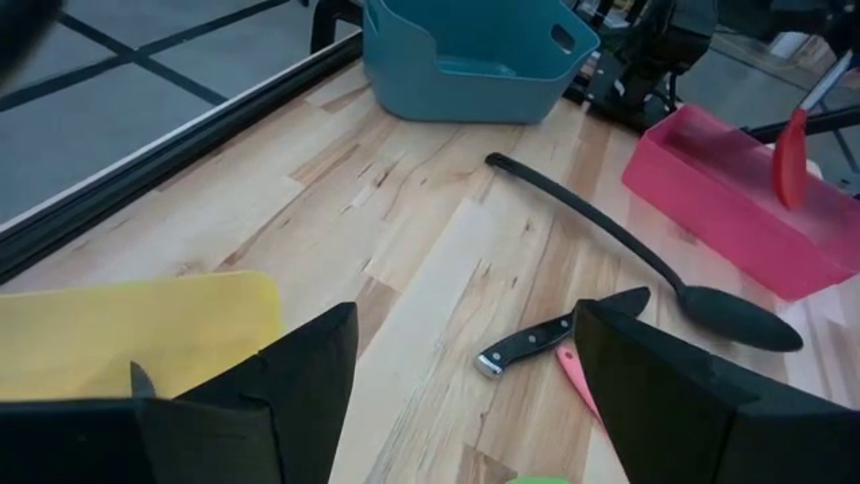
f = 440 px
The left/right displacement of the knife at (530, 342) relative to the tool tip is 0.066 meters right.
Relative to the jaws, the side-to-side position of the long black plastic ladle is 0.253 meters right.
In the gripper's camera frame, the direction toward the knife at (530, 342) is down.
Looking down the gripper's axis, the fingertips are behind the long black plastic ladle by 0.264 meters.
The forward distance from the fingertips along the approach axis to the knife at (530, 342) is 0.201 meters.
